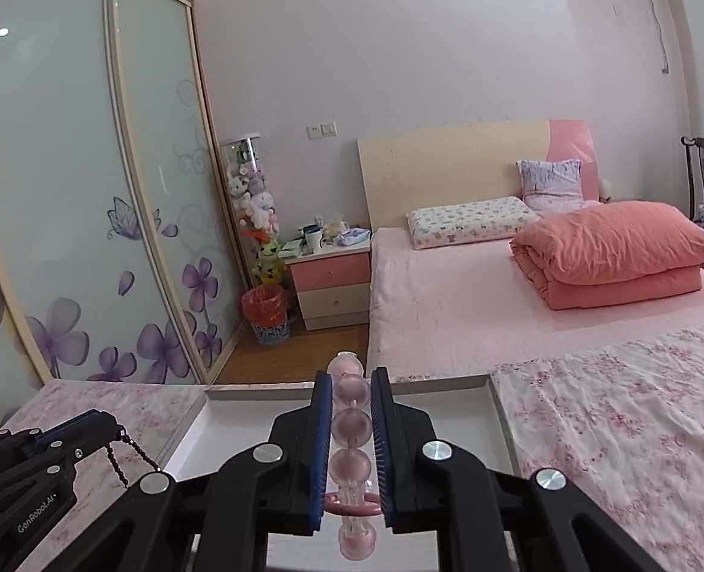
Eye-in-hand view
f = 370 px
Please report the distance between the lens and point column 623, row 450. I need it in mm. 242 mm
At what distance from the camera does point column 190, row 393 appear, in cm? 46.8 cm
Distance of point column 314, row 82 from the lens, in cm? 196.8 cm
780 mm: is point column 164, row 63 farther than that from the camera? Yes
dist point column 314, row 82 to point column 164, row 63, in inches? 35.2 in
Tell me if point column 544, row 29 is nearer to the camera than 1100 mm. No
